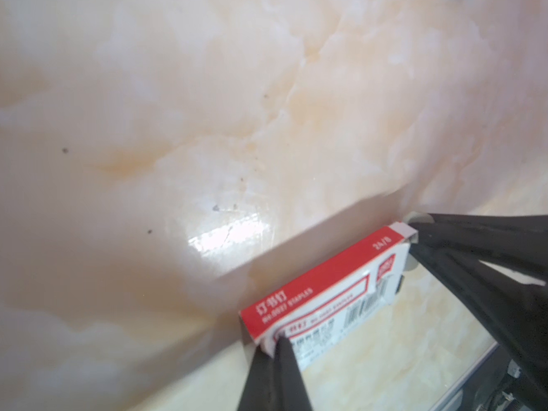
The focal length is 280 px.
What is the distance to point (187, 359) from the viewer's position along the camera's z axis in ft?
0.318

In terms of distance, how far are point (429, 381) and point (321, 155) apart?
21.7 cm

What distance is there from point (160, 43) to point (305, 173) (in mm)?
59

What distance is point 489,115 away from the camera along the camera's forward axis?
0.163m

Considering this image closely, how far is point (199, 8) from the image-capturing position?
0.069 m

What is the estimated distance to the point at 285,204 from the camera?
0.101 metres

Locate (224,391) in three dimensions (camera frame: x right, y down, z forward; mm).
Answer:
(-19, 67, 110)

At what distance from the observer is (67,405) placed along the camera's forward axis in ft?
0.262

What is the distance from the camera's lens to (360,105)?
0.107 metres

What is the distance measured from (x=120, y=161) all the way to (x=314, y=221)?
7.0 cm

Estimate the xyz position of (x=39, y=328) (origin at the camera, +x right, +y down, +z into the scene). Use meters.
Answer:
(-0.059, 0.029, 0.071)

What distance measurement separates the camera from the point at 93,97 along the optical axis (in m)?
0.063

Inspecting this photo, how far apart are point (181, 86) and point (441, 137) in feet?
0.429

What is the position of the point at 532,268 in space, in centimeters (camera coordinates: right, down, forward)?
(9.4, 2.1, 10.2)

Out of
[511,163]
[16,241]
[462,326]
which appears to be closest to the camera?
[16,241]

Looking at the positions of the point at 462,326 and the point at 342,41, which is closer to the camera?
the point at 342,41

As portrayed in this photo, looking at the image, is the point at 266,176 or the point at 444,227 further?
the point at 444,227

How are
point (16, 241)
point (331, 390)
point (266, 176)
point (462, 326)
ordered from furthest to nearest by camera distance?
point (462, 326)
point (331, 390)
point (266, 176)
point (16, 241)

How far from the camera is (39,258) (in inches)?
2.62

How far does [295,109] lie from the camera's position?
0.092m

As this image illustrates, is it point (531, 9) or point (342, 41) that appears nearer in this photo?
point (342, 41)

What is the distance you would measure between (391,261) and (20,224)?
11.8cm

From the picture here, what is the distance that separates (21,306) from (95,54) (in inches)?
2.30
